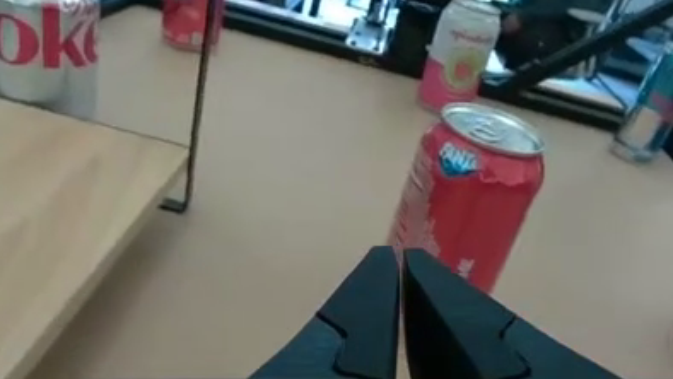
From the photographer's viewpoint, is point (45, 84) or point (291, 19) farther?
point (291, 19)

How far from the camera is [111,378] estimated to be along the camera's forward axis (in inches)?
10.09

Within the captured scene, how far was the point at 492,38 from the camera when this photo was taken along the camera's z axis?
2.052 feet

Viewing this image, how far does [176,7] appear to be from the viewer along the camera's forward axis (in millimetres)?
633

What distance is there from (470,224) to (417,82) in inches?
19.27

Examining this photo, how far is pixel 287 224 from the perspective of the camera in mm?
398

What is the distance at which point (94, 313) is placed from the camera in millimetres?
287

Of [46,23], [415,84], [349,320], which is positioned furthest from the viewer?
[415,84]

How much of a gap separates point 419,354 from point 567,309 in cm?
33.8

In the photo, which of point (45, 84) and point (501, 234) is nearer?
point (501, 234)

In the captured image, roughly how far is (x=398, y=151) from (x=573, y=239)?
180 mm

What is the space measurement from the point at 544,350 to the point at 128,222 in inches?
9.61

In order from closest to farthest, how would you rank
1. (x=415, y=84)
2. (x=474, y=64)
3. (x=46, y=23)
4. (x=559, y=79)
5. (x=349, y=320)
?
(x=349, y=320) → (x=46, y=23) → (x=474, y=64) → (x=415, y=84) → (x=559, y=79)

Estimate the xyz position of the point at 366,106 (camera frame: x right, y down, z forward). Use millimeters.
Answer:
(35, -94, 628)

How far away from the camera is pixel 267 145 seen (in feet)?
1.62

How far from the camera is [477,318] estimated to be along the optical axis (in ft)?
0.24

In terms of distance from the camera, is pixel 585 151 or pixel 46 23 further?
pixel 585 151

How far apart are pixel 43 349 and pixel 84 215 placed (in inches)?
3.09

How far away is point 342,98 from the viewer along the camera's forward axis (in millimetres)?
633

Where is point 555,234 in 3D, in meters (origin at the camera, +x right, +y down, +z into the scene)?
(0.191, 0.039, 0.476)

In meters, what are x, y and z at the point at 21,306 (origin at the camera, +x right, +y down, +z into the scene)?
(-0.120, 0.044, 0.212)

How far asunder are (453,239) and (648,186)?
0.44m

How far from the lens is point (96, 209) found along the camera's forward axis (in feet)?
0.90
